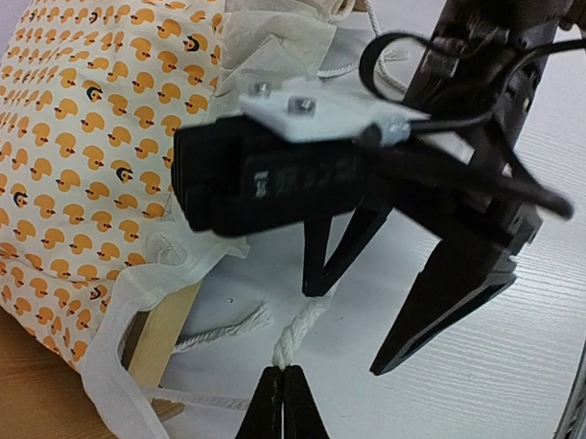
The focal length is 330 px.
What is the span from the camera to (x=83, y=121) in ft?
0.591

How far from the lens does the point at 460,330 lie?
234mm

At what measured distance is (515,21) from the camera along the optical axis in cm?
8.8

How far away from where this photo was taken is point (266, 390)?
0.253ft

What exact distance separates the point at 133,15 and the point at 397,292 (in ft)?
0.951

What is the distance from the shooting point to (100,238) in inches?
8.19

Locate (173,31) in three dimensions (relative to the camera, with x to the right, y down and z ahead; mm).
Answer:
(-81, -128, 185)

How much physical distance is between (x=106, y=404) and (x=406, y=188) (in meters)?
0.196

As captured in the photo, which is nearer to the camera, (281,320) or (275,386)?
(275,386)

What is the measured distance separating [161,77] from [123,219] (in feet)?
0.346

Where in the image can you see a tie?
(294, 337)

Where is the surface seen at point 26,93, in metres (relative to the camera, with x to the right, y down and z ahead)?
(-0.205, -0.096, 0.179)

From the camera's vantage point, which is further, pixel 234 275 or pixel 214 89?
pixel 234 275

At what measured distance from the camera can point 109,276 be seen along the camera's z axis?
20.4 cm

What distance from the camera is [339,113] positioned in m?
0.078

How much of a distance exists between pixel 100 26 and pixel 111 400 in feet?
0.857

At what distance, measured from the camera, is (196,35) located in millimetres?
191

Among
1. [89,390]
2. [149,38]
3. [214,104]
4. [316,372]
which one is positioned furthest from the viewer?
[316,372]
